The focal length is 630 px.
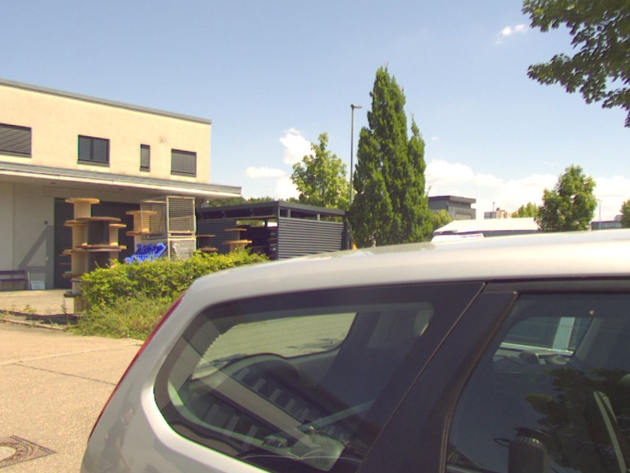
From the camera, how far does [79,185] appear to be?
27386 mm

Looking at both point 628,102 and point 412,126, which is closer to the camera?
point 628,102

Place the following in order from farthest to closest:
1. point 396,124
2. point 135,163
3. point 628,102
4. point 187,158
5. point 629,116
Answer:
1. point 187,158
2. point 135,163
3. point 396,124
4. point 628,102
5. point 629,116

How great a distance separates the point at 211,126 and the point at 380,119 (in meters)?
11.9

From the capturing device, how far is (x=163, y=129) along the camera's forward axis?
33279 mm

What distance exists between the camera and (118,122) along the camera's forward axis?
3145cm

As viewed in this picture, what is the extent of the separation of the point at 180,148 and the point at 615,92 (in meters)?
26.6

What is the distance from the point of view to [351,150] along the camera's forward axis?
30124 mm

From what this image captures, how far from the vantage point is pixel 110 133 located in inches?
1224

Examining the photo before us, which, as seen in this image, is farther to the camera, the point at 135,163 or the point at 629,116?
the point at 135,163

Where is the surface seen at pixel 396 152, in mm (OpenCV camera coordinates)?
(3425, -3438, 26744)

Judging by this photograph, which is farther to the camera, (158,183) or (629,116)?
(158,183)

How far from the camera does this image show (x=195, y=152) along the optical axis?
34.7 meters

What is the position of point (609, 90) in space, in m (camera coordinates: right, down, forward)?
(4.74, -2.28, 10.34)

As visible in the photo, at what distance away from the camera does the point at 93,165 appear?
99.7 ft

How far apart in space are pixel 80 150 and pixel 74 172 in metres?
3.82

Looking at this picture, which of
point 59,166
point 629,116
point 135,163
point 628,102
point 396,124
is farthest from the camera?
point 135,163

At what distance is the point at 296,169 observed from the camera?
1394 inches

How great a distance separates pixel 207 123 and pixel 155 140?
11.4 ft

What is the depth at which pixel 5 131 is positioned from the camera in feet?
90.7

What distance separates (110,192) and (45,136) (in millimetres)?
3823

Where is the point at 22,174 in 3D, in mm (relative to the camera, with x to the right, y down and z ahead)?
(-11806, -2420, 25157)

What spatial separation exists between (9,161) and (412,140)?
58.0 ft
